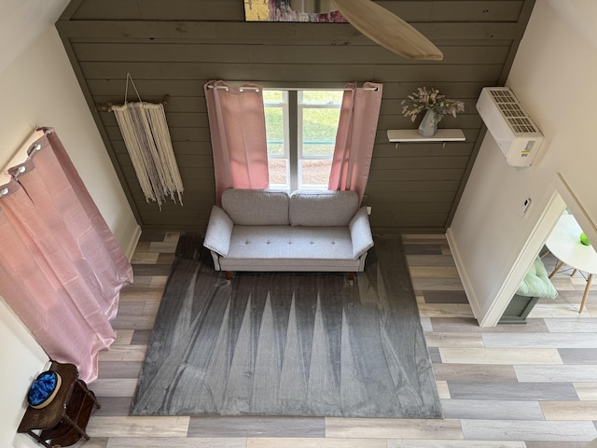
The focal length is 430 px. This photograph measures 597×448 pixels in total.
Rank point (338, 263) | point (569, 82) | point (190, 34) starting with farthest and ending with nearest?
point (338, 263) > point (190, 34) > point (569, 82)

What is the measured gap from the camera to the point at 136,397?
3350mm

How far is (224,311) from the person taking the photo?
154 inches

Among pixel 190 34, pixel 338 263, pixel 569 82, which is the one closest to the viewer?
pixel 569 82

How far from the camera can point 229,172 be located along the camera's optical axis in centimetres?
395

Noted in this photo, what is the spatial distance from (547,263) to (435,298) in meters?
1.31

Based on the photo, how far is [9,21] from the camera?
7.72 feet

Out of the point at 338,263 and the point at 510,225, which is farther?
the point at 338,263

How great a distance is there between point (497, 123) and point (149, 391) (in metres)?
3.31

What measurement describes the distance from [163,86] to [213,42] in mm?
569

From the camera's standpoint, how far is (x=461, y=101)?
11.6 feet

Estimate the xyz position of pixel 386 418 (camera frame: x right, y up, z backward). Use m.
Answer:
(0.66, -1.46, -3.25)

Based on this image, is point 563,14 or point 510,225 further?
point 510,225

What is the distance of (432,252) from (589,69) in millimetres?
2357

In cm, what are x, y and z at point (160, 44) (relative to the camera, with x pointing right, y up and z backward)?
(-102, 133, -320)

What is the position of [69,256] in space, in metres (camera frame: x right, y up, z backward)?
(-1.64, -0.23, -3.10)

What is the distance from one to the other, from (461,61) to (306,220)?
1.90m

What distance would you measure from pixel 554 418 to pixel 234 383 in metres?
2.44

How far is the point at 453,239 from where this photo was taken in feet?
14.6

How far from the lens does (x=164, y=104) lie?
354 cm

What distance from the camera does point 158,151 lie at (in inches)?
150

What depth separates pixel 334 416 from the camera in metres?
3.25
